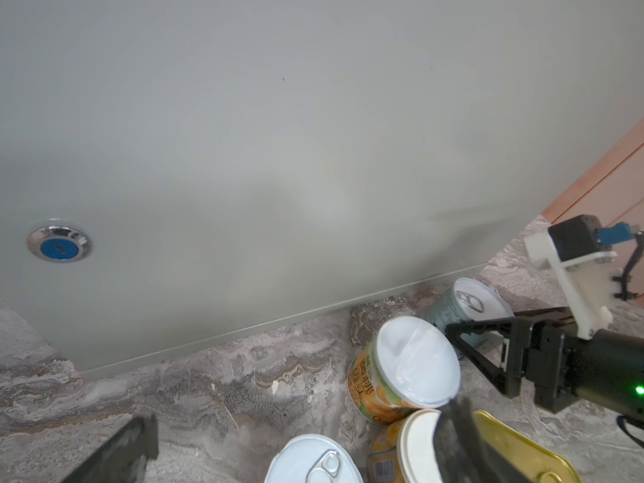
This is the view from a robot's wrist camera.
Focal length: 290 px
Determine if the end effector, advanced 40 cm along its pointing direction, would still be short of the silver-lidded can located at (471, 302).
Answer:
nope
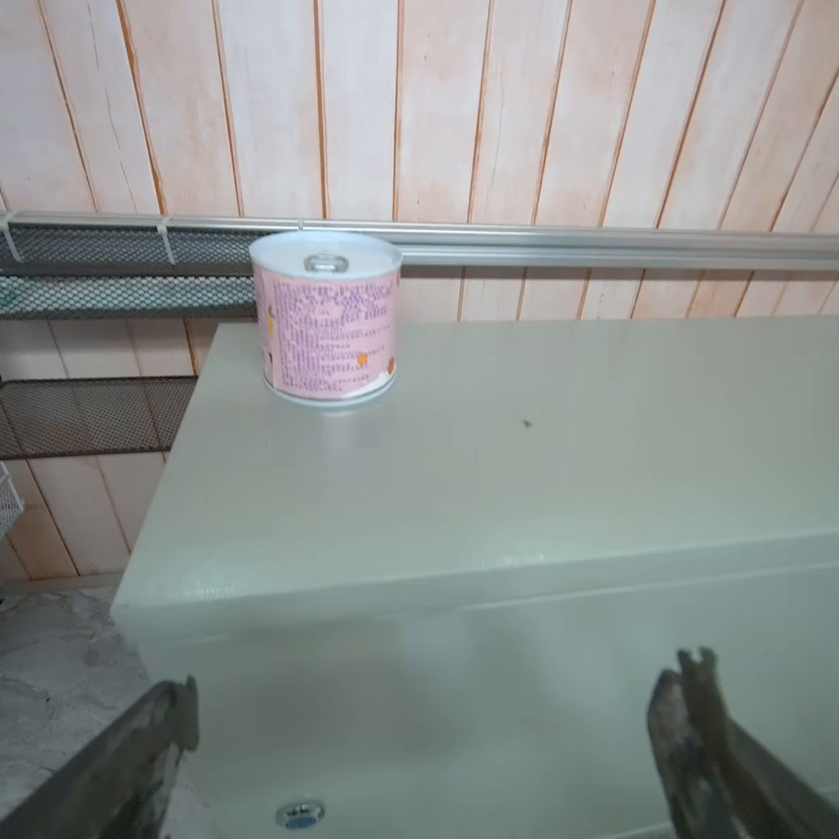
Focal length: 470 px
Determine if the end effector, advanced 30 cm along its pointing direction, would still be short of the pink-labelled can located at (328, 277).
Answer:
nope
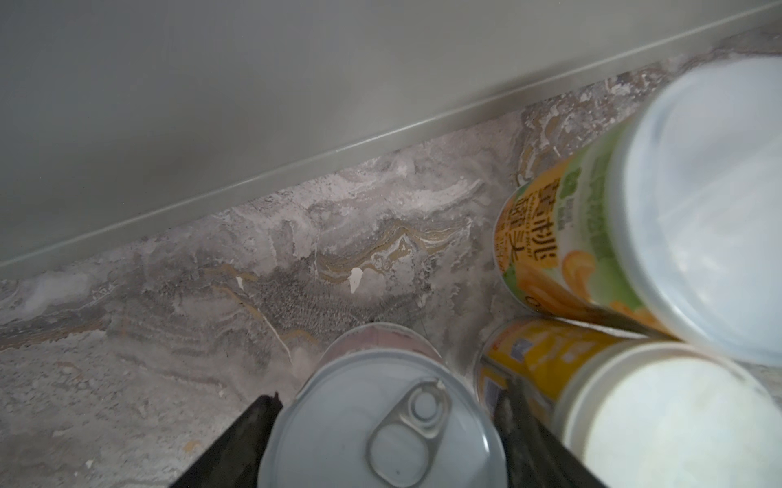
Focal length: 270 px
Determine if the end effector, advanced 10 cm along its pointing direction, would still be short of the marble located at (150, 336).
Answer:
nope
